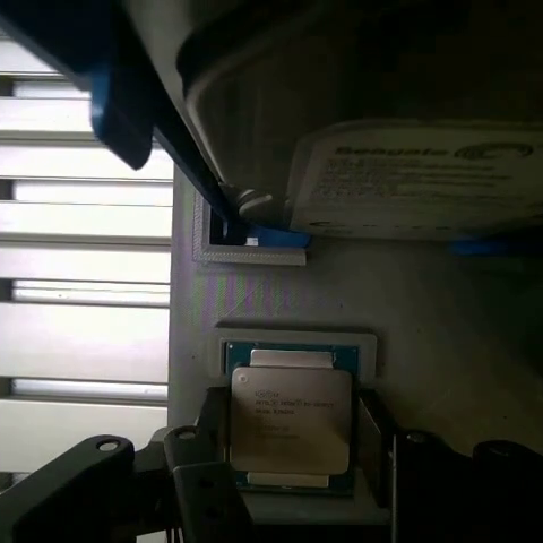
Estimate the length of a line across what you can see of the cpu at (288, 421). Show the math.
Real size ≈ 5.1 cm
Endpoints: (287, 492), (291, 345)
Apparent size = √((291 − 287)² + (492 − 345)²) = 147 px
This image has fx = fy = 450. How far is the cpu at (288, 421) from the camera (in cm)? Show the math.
Distance from the camera = focal length × real size ÷ apparent size = 450 × 5.1 ÷ 147 = 15.6 cm
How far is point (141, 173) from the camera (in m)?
0.172
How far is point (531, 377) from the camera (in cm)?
16.2
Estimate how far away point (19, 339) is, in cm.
17.8
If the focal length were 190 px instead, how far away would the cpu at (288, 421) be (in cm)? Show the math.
Distance from the camera = focal length × real size ÷ apparent size = 190 × 5.1 ÷ 147 = 6.6 cm
